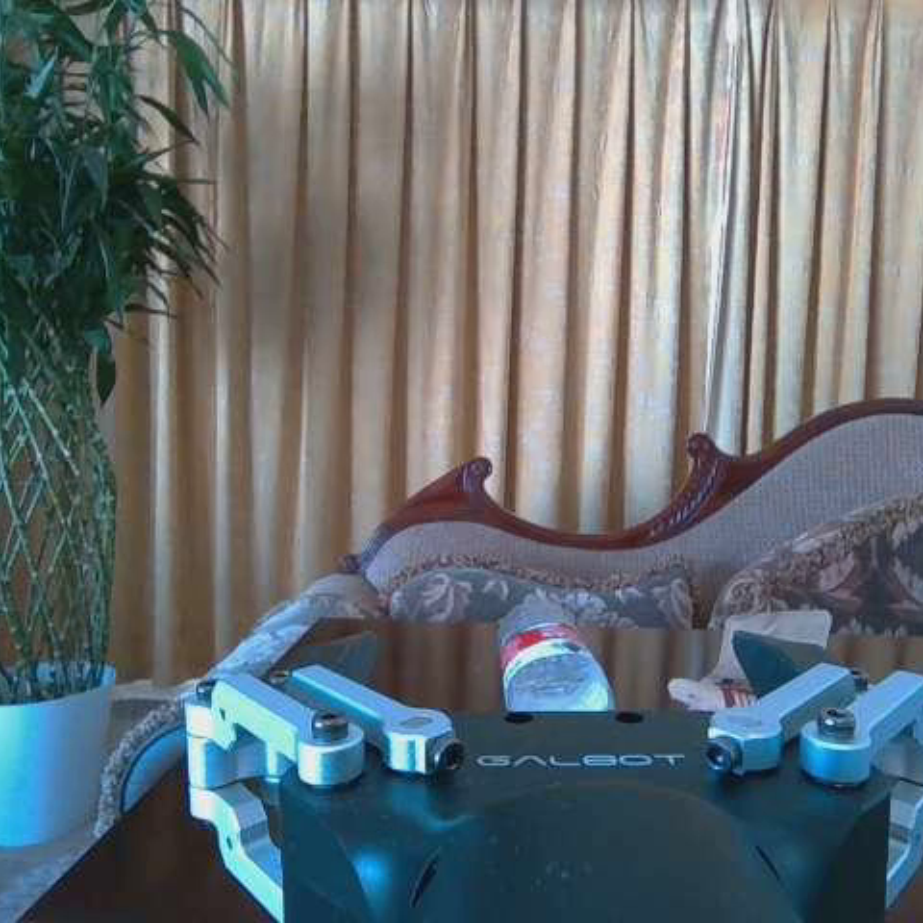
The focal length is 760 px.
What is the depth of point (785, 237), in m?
2.42
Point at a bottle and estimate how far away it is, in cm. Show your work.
Location: (550, 672)
Endpoints: (500, 654), (591, 654)
Size in pixels = 591 − 500 = 91 px
True size ≈ 6.3 cm
Depth = focal length × true size / size in pixels = 760 × 6.3 / 91 = 52.6 cm
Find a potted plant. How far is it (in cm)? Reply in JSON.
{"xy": [47, 220], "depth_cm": 162.4}
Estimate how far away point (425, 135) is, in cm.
236.7
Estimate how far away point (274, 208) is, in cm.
237.5
